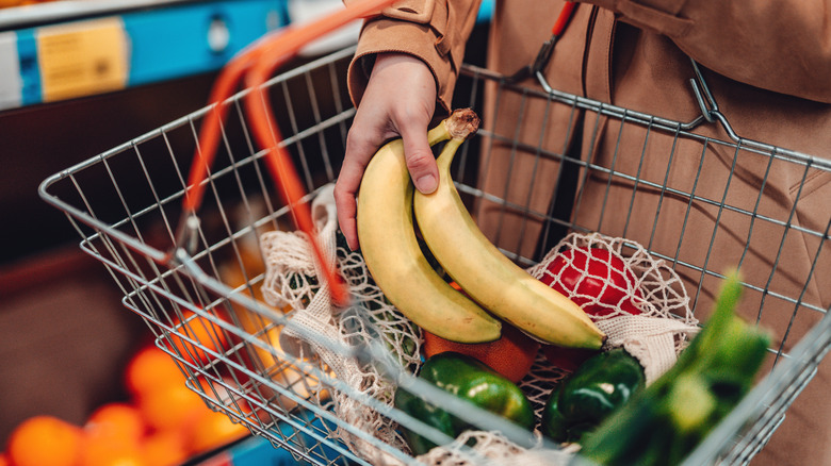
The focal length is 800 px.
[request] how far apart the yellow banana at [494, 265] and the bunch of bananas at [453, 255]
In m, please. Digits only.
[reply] 0.030
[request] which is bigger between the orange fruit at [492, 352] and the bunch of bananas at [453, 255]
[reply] bunch of bananas
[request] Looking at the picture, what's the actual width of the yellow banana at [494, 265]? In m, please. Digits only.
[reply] 0.037
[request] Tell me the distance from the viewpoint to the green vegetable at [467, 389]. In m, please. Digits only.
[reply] 0.510
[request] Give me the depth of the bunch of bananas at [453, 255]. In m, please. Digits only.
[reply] 0.566
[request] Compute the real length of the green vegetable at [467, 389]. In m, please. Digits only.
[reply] 0.082
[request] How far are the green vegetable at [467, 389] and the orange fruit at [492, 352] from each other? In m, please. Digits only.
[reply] 0.066
